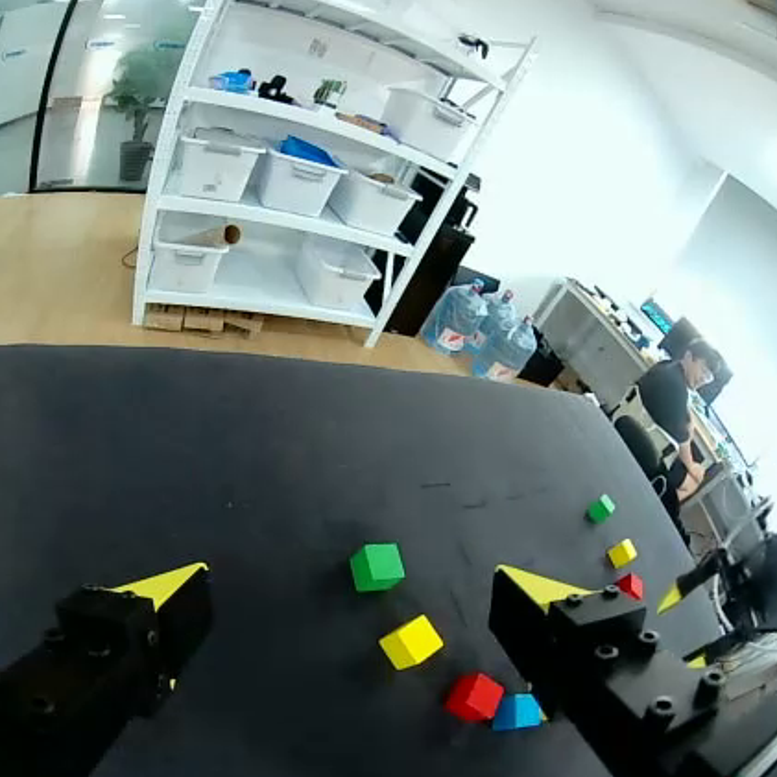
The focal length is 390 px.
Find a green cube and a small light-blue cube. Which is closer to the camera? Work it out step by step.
Green cube: pixel (379, 569), depth: about 28.4 cm
Small light-blue cube: pixel (519, 711), depth: about 23.1 cm
Comparison: 23.1 < 28.4
Closer to the camera: small light-blue cube
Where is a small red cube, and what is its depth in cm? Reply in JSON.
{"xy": [473, 698], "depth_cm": 23.1}
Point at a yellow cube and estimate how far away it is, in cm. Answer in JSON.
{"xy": [412, 643], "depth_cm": 24.9}
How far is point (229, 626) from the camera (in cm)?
23.7
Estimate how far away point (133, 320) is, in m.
1.374
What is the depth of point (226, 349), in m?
1.501
